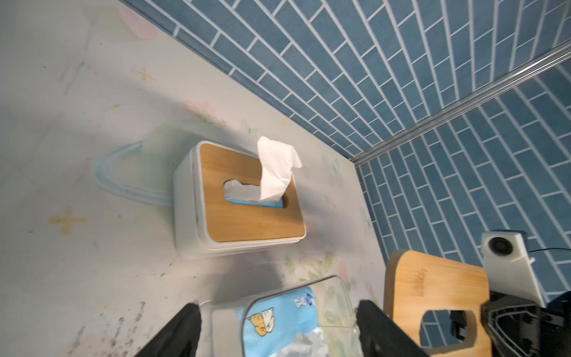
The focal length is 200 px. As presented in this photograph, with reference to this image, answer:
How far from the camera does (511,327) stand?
7.89 inches

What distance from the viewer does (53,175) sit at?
19.0cm

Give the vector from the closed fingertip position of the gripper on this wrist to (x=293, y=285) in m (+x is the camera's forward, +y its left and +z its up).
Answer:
(0.265, -0.025, -0.109)

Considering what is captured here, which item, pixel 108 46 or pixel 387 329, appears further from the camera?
pixel 108 46

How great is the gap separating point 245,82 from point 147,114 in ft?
0.932

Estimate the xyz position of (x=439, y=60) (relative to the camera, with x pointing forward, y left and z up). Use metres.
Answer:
(0.518, -0.415, 0.317)

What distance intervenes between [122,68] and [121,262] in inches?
9.51

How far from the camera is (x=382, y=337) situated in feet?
0.226

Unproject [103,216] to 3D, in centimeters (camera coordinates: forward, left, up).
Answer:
(20.5, 18.0, -2.4)

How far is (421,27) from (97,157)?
2.071ft

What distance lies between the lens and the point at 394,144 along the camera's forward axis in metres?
0.795

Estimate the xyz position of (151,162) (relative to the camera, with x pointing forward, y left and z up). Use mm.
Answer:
(257, 163, 34)

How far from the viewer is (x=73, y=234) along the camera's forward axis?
7.29 inches

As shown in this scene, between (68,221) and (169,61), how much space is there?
0.899 feet

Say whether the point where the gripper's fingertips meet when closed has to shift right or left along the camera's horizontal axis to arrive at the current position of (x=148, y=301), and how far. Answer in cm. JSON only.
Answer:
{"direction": "left", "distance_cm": 13.5}

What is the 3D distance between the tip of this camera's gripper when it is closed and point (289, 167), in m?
0.172

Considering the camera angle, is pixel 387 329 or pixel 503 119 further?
pixel 503 119

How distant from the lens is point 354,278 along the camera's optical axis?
1.735 ft

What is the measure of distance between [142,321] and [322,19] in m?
0.533

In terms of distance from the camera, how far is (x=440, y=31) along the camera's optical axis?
451 millimetres

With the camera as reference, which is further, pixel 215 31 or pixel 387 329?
pixel 215 31

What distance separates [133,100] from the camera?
26.8cm

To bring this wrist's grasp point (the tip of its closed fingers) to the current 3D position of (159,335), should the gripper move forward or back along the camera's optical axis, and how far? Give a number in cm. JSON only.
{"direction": "back", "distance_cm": 2.3}

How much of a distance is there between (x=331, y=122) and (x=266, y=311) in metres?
0.590

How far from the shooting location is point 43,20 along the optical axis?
22.9 centimetres

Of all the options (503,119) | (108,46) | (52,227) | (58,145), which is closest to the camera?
(52,227)

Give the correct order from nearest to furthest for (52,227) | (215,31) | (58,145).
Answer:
(52,227) < (58,145) < (215,31)
